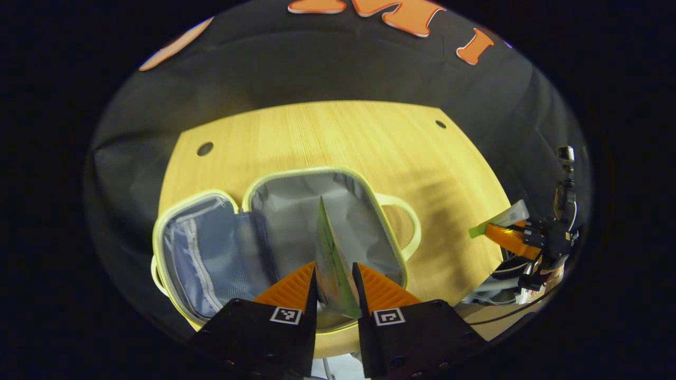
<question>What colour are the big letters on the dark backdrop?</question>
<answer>Orange</answer>
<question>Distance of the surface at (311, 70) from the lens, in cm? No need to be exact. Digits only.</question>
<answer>34</answer>
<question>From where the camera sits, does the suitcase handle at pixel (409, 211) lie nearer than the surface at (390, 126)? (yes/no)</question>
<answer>yes</answer>
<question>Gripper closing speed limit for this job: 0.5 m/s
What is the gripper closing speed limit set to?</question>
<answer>0.5 m/s</answer>
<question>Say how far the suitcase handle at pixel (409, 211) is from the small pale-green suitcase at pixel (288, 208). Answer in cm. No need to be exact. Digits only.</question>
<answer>23</answer>
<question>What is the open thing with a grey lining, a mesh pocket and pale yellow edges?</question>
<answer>A small open suitcase</answer>
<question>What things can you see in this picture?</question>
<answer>An open case on a wooden table, a gripper holding a thin green item, another gripper at the right, and big orange letters on a dark backdrop.</answer>
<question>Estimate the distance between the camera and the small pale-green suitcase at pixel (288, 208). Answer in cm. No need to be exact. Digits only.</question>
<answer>31</answer>
